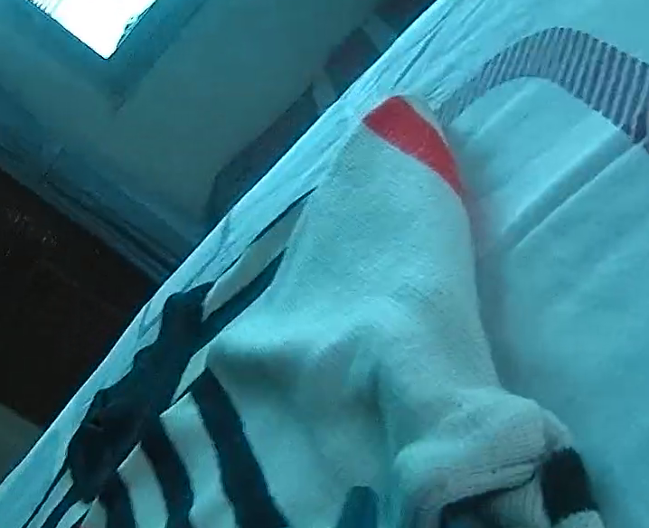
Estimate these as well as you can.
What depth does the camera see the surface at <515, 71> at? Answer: Close to 27.0 centimeters.
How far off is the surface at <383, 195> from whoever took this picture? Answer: 20.3 centimeters.
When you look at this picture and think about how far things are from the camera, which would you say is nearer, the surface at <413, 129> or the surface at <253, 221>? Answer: It's the surface at <413, 129>.
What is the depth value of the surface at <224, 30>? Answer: Depth: 177.3 centimeters.
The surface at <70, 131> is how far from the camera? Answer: It's roughly 183.3 centimeters from the lens.
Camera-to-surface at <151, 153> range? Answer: Its depth is about 191.4 centimeters.
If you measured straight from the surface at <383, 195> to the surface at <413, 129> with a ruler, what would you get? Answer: It's about 3.3 centimeters.
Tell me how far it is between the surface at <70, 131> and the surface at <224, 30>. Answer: Around 51.7 centimeters.
